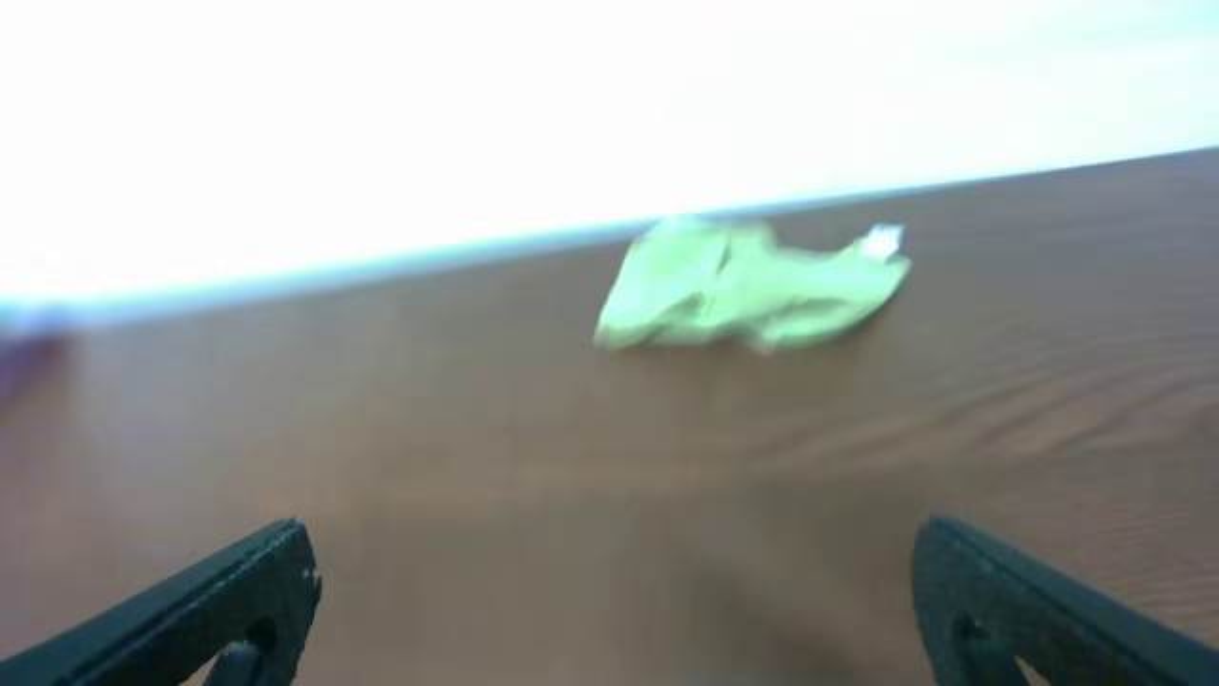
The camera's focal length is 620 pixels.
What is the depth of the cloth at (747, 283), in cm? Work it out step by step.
Real span ≈ 22.4 cm
Edge pixels: (616, 282), (898, 286)
Span in the image = sqrt((898 - 616)^2 + (286 - 282)^2) = 282 px
Depth = focal length * real span / span in the image = 620 * 22.4 / 282 = 49.2 cm
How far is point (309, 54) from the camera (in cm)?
56.7
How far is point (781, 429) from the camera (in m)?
0.374
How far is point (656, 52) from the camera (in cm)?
56.2
